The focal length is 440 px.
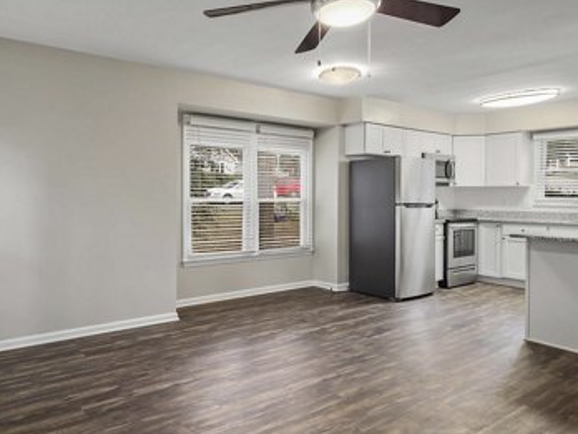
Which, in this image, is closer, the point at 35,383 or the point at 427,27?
the point at 35,383

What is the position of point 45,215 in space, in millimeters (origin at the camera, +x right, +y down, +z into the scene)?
(-2139, -15, 3588)

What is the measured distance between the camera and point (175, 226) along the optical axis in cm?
449

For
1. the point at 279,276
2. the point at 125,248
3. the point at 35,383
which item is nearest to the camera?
the point at 35,383

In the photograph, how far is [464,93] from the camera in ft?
19.2

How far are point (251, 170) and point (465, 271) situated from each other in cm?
363

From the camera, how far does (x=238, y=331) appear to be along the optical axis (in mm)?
4257

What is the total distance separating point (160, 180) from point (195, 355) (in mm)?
1775

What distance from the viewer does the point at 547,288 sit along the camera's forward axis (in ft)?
14.3

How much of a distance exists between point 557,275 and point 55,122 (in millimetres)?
4603

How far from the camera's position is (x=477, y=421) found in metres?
2.80

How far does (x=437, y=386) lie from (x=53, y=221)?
3.29m

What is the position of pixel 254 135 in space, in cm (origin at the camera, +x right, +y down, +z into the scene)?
(-47, -105, 567)

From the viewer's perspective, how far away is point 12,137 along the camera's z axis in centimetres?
339

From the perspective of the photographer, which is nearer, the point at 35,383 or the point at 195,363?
the point at 35,383

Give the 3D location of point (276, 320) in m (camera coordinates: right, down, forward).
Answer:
(-0.16, 1.08, 4.71)

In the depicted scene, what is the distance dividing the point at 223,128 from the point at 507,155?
14.4 feet

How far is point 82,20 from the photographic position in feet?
10.1

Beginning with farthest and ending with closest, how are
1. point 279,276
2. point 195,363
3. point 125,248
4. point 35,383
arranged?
point 279,276
point 125,248
point 195,363
point 35,383

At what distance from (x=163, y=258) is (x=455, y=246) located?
4.41 m

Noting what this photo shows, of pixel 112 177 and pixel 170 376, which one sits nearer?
pixel 170 376

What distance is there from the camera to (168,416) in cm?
258

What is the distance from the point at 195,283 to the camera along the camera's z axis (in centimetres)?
521
